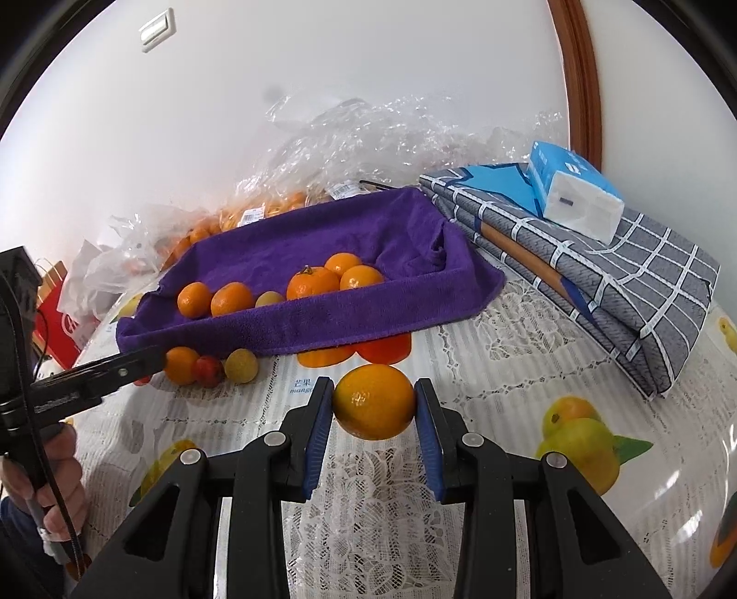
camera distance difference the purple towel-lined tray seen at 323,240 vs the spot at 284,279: 0.053 metres
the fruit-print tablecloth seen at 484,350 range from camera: 0.173 metres
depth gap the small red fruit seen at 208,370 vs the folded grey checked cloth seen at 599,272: 0.044 metres
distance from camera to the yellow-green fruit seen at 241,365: 0.180 metres
